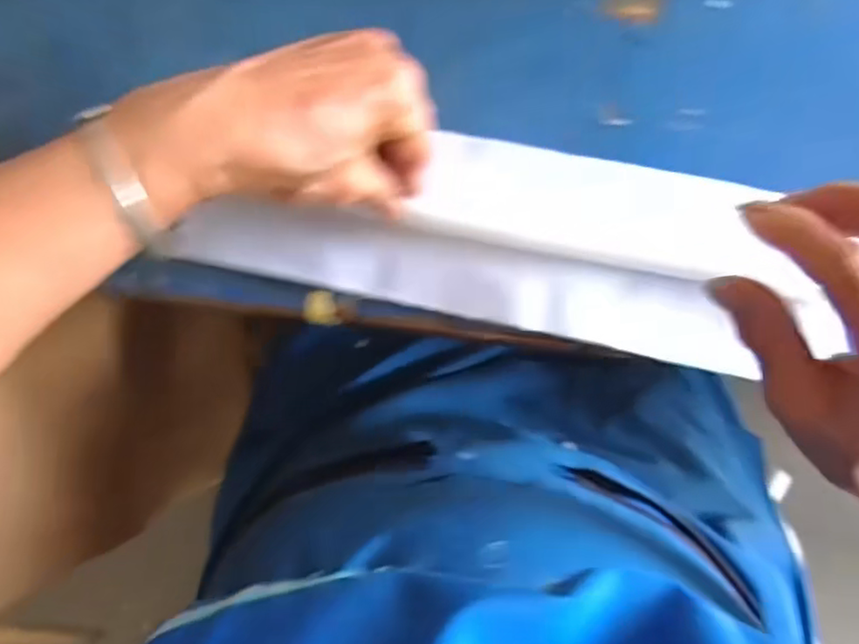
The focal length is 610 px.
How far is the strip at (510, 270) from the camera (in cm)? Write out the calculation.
Endpoints: (184, 218), (849, 352)
True size ≈ 33.5 cm
Size in pixels = √((849 − 184)² + (352 − 218)²) = 678 px
Distance from the camera = focal length × true size / size in pixels = 610 × 33.5 / 678 = 30.1 cm
